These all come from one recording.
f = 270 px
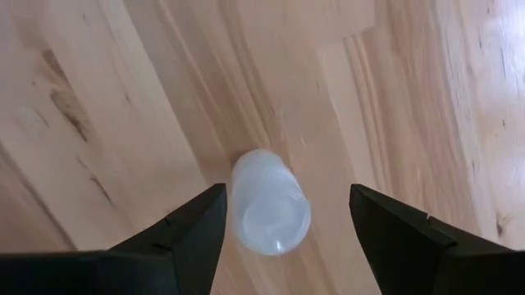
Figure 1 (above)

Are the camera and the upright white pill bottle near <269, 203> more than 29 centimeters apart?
No

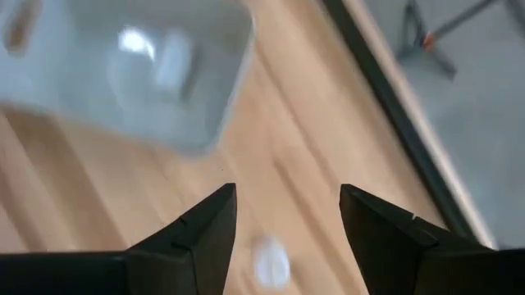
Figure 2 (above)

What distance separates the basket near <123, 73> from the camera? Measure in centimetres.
By my estimate, the basket near <123, 73> is 28.7 centimeters from the camera.

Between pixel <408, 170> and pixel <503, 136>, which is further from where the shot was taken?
In terms of distance to the camera, between pixel <503, 136> and pixel <408, 170> the larger belongs to pixel <503, 136>.

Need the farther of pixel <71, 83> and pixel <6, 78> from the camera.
Seen from the camera, of pixel <71, 83> and pixel <6, 78> the further one is pixel <71, 83>.

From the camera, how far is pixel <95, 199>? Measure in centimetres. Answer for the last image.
By my estimate, pixel <95, 199> is 28.1 centimeters from the camera.

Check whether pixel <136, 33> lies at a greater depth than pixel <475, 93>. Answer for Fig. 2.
No

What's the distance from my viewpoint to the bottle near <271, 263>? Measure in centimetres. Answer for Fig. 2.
The bottle near <271, 263> has a depth from the camera of 29.9 centimeters.

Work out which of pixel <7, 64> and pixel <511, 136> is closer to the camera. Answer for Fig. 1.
Of pixel <7, 64> and pixel <511, 136>, the shallower in depth is pixel <7, 64>.

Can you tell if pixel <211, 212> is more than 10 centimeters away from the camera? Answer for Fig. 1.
No

